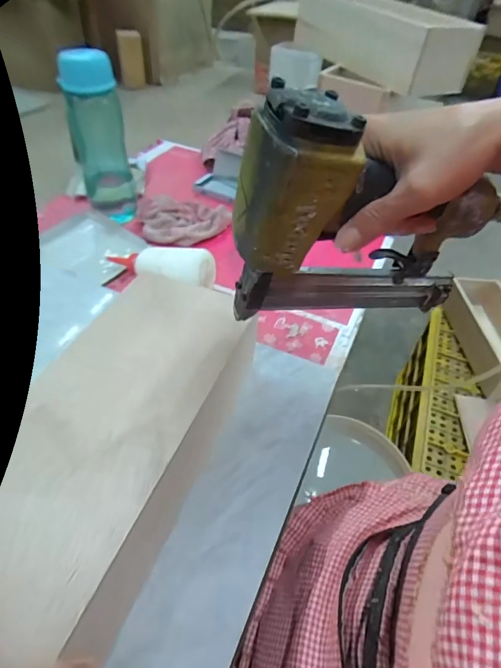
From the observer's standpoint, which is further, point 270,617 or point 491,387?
point 491,387

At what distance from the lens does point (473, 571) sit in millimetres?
140

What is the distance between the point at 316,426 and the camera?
0.400 metres

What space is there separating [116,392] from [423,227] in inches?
10.06

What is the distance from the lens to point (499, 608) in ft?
0.424

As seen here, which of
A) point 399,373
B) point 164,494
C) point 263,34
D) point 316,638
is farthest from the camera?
point 399,373

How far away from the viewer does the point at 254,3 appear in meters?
1.219

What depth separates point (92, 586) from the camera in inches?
8.51

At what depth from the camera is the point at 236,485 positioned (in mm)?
360

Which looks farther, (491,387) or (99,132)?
(491,387)

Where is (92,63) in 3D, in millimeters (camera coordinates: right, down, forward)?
(-207, -353, 534)

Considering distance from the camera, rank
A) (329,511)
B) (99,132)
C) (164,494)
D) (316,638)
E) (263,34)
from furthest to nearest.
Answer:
1. (263,34)
2. (99,132)
3. (329,511)
4. (164,494)
5. (316,638)

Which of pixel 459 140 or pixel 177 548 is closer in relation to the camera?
pixel 459 140

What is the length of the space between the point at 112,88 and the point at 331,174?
0.469 metres

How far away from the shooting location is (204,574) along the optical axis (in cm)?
30.8

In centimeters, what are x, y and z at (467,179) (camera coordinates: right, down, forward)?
(13.7, -9.8, 25.8)

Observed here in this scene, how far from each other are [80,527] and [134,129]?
116.5 centimetres

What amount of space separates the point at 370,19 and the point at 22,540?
2.696 ft

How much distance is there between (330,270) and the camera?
33.5 cm

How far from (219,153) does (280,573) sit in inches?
28.18

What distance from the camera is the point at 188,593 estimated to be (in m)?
0.298

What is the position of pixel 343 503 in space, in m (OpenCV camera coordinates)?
(0.094, 0.171, 0.413)

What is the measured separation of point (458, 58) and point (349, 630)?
29.88 inches
